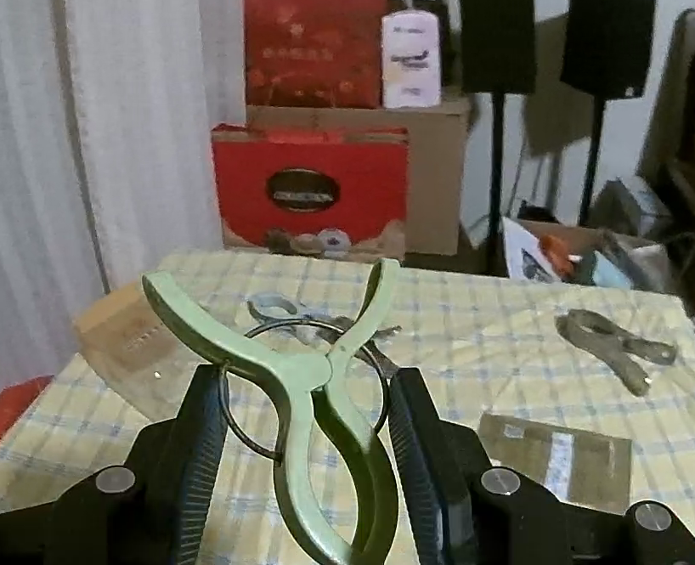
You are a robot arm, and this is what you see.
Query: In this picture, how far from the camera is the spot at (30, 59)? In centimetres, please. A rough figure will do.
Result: roughly 39 centimetres
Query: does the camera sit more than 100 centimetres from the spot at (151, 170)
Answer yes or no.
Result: no
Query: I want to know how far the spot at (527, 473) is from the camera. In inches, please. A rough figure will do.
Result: roughly 13 inches
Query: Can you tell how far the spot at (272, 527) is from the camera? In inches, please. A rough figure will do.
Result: roughly 12 inches
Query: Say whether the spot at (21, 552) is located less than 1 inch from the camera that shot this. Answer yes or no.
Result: no
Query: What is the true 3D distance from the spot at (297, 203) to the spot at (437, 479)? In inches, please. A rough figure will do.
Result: roughly 29 inches
